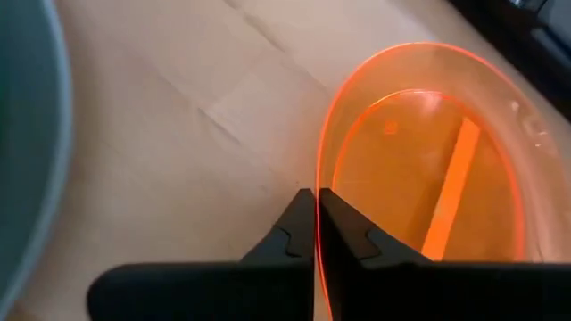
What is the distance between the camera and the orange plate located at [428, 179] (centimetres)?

14.6 centimetres

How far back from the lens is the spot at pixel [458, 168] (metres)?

0.151 metres

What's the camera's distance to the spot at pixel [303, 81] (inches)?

5.5 inches

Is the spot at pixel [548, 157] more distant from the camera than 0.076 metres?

yes

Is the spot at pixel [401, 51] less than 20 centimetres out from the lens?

yes

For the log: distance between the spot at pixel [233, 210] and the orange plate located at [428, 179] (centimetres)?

9.8 centimetres

